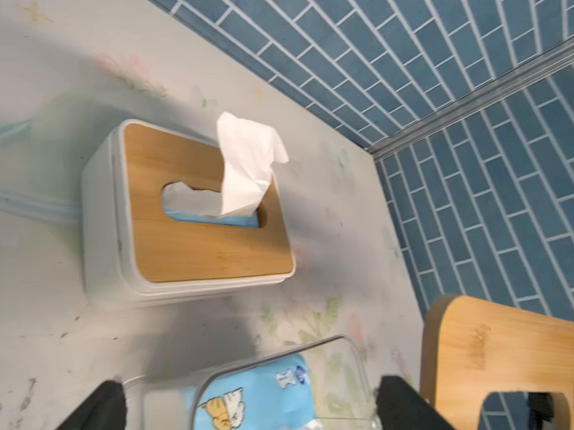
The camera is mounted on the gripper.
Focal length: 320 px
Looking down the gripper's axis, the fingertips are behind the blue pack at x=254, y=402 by 3.3in.
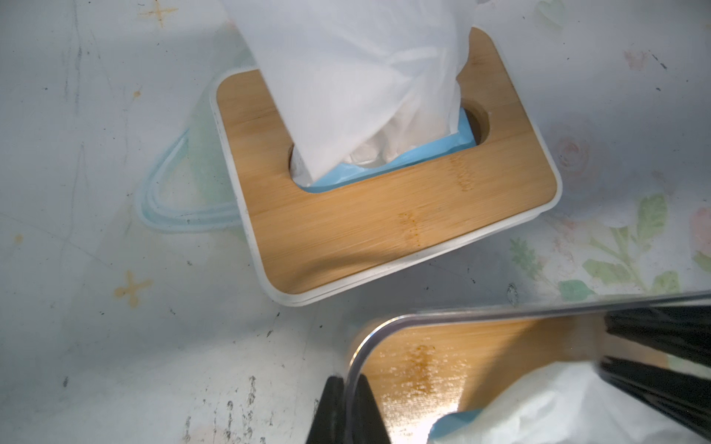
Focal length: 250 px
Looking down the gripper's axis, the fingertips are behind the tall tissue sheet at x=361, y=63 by 0.5in.
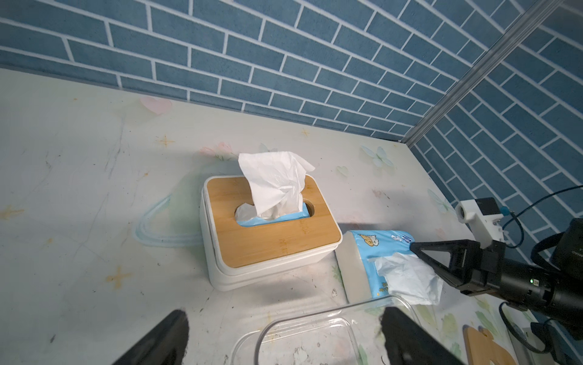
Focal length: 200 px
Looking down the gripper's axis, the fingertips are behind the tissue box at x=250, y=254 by 4.4in.
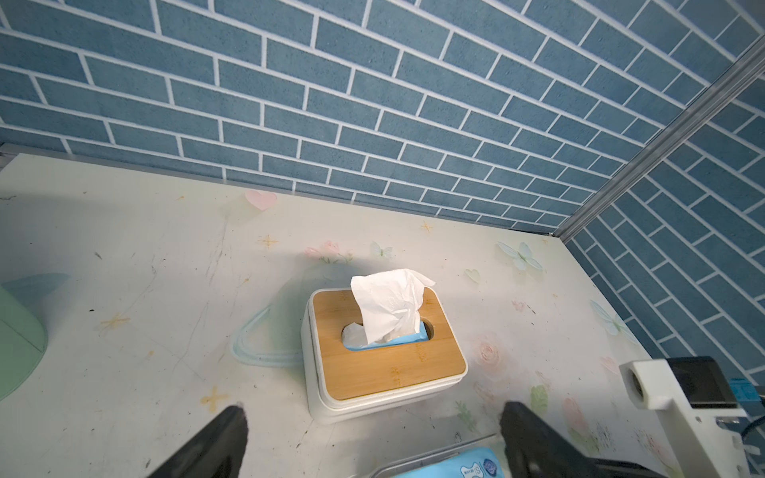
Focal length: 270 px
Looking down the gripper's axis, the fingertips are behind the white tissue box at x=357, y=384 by 4.7in.
